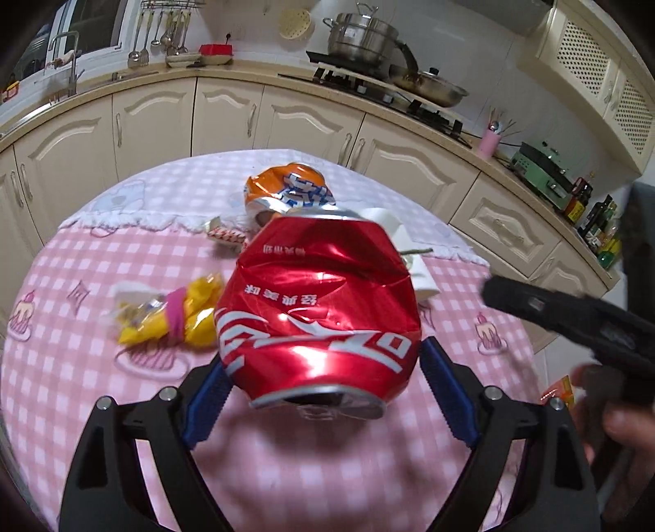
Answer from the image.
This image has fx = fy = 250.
Estimate depth: the point at x=402, y=411.
a) 2 in
b) 3 in
c) 10 in
d) 6 in
d)
Determine whether the point at x=355, y=100 is positioned at a distance of less than 10 in from the camera.
a) No
b) Yes
a)
Can you tell me whether the point at x=190, y=201 or the point at x=440, y=82 is closer to the camera?
a) the point at x=440, y=82
b) the point at x=190, y=201
b)
Nearer to camera: the point at x=189, y=278, or the point at x=371, y=403?
a) the point at x=189, y=278
b) the point at x=371, y=403
b)
